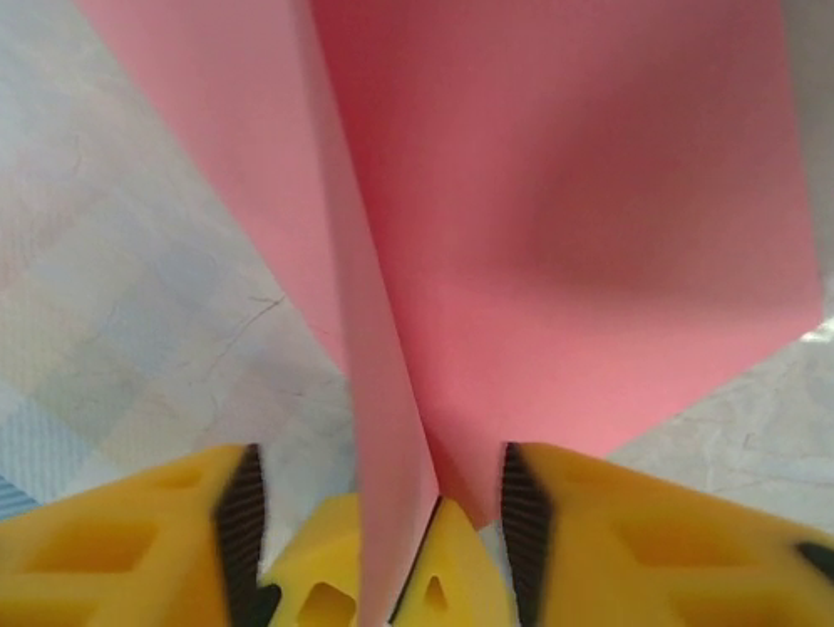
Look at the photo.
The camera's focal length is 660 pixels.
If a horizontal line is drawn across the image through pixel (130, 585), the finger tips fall above it.
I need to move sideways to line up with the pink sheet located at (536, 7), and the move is 0.018 metres to the right.
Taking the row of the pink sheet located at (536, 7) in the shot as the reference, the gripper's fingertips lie below it.
